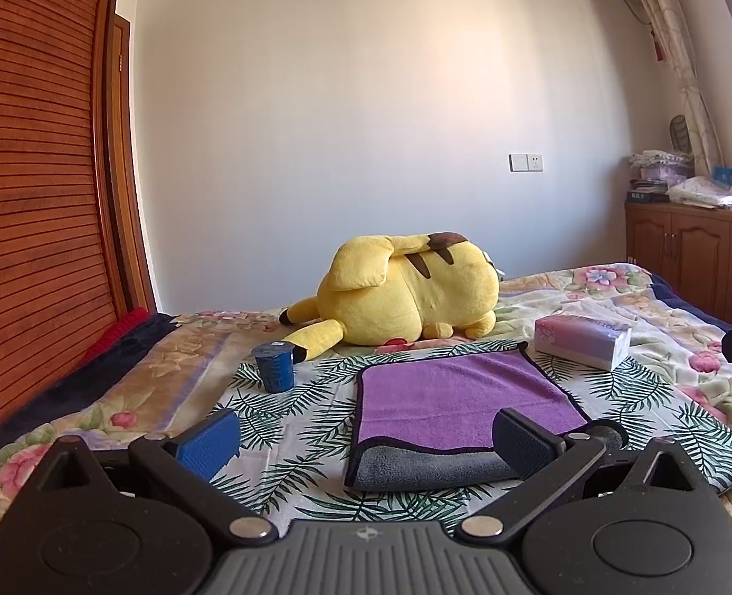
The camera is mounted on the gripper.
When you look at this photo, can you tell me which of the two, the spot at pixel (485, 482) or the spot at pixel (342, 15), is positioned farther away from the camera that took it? The spot at pixel (342, 15), it's more distant.
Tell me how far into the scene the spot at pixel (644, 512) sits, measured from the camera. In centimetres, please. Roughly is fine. It's about 5 centimeters away.
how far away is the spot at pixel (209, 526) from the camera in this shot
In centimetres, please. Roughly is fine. Maybe 6 centimeters.
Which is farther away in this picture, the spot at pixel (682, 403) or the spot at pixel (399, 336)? It would be the spot at pixel (399, 336).
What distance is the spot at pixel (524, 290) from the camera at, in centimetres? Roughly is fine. The camera is 104 centimeters from the spot at pixel (524, 290).
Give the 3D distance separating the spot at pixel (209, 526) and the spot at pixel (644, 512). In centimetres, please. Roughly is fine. 8 centimeters or so.
